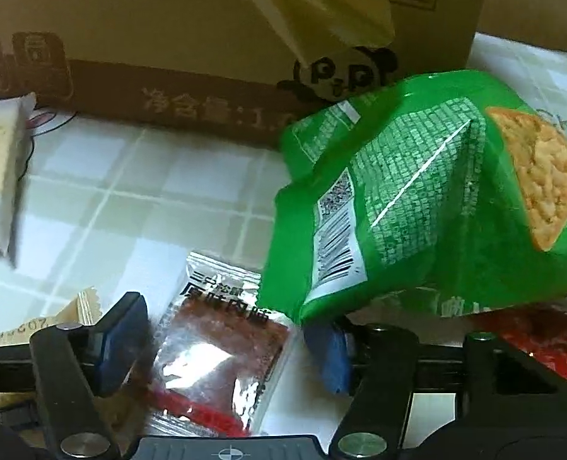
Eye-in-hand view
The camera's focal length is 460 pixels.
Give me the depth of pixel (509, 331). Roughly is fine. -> ~16 cm
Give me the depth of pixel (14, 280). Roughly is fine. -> ~17 cm
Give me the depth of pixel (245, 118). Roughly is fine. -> ~23 cm
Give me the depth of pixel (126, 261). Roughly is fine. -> ~19 cm
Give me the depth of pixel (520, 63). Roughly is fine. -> ~36 cm
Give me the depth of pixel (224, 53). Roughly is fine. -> ~20 cm
